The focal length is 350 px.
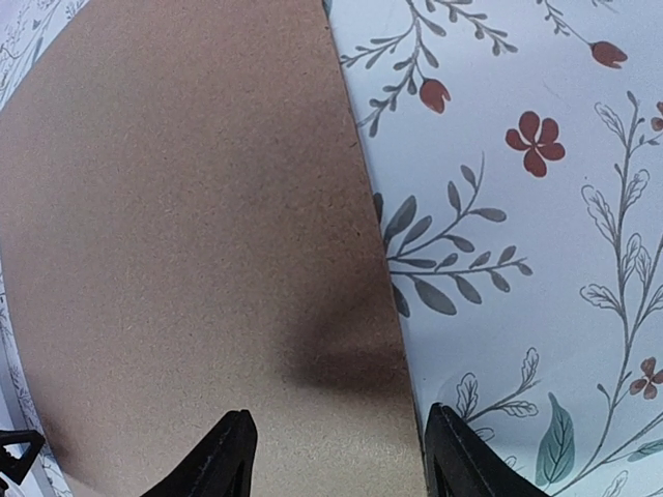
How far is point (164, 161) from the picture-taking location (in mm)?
124

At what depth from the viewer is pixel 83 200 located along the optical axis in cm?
14.7

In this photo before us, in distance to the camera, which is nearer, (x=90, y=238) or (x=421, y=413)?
(x=421, y=413)

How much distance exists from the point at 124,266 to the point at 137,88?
79 millimetres

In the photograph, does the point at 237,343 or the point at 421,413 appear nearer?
the point at 421,413

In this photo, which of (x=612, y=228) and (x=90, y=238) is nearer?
(x=612, y=228)

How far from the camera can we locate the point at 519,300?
0.085 meters

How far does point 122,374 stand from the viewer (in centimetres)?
14.3

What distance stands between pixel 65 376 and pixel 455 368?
21.9cm

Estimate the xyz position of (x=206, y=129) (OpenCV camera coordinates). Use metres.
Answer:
(-0.045, -0.042, 0.116)

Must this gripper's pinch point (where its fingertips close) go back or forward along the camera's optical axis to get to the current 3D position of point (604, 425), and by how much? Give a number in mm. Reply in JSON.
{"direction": "back", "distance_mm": 18}

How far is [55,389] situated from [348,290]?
0.222 meters

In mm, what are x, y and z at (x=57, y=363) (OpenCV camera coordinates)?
(-176, 75, 169)

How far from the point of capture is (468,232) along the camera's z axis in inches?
3.50

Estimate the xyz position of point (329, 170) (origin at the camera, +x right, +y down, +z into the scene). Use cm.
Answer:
(-0.1, -2.2, 10.1)

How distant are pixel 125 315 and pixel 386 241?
120 millimetres

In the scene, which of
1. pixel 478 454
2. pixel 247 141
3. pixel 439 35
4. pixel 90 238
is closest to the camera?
pixel 478 454

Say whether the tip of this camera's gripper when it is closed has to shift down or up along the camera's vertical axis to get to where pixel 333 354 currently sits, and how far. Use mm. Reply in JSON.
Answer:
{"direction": "up", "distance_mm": 20}

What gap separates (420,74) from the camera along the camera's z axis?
0.090 meters

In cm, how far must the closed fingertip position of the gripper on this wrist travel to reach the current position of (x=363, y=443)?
1.7

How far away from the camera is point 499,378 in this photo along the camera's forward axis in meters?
0.087

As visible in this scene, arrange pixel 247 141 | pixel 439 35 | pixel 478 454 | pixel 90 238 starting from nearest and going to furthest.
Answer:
1. pixel 478 454
2. pixel 439 35
3. pixel 247 141
4. pixel 90 238

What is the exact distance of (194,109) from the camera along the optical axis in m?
0.118

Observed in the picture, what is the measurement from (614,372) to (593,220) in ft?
0.147

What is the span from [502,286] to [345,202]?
50 millimetres

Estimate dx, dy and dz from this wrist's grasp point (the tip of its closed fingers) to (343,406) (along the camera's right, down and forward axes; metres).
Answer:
(0.002, -0.002, 0.010)

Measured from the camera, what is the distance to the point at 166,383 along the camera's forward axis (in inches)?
5.18
